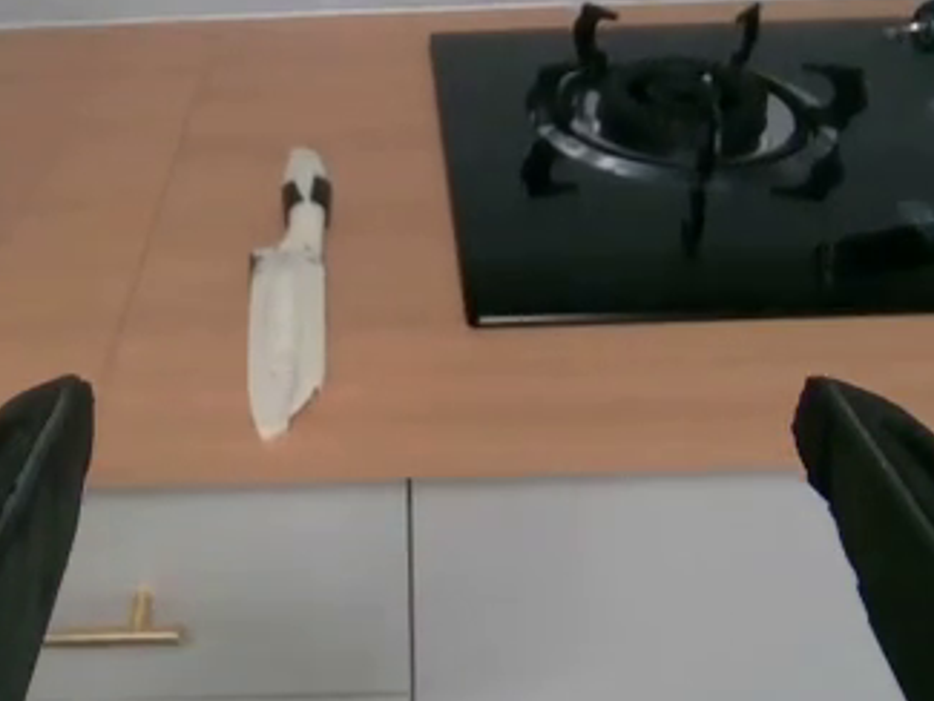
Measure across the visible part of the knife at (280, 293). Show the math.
Actual span ≈ 3.9 cm
Edges: (251, 293), (323, 295)
Span in the image = √((323 − 251)² + (295 − 293)²) = 72 px
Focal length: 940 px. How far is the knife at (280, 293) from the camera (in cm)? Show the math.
Distance = focal length × actual span / span in the image = 940 × 3.9 / 72 = 50.9 cm
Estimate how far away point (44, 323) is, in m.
0.51
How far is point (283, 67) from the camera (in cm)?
76.1
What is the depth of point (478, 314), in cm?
49.6
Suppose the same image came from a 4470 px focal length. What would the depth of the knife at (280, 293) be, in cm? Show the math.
Distance = focal length × actual span / span in the image = 4470 × 3.9 / 72 = 242.1 cm
